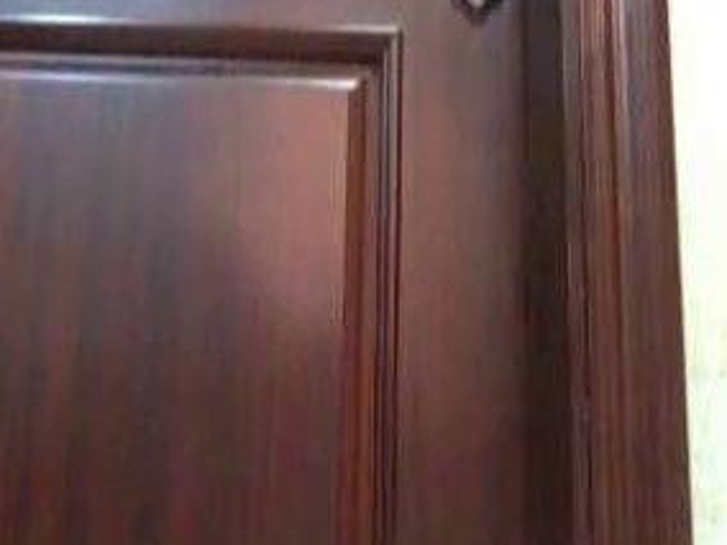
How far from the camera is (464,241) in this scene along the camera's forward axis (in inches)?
30.36

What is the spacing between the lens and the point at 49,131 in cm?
76.0

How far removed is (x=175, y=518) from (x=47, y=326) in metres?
0.176

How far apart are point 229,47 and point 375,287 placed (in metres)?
0.222

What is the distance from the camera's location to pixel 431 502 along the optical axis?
2.344ft

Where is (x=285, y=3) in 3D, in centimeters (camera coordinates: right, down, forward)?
(-7.7, -19.1, 81.1)

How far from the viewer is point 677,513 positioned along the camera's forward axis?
0.608 m

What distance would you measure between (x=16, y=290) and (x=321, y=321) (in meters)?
0.277

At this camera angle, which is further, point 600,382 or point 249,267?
point 249,267

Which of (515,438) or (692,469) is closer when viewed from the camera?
(692,469)

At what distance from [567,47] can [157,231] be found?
36.6 centimetres

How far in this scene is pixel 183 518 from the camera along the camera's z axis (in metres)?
0.692

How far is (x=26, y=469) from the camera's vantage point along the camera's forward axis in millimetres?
687

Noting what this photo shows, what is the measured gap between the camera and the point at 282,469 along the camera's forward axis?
0.710 meters

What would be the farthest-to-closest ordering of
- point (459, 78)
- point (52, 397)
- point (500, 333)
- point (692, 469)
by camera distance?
point (459, 78), point (500, 333), point (52, 397), point (692, 469)

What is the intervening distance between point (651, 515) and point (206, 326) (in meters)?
0.374

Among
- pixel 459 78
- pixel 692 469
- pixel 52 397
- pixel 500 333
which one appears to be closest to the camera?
pixel 692 469

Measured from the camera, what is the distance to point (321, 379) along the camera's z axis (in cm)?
73.1

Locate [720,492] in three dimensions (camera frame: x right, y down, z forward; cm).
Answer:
(25.4, 12.1, 63.5)

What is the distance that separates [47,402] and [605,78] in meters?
0.503

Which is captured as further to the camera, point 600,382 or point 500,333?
point 500,333

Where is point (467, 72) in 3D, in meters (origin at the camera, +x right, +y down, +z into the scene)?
(0.092, -0.137, 0.810)

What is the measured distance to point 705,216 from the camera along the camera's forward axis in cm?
68.7
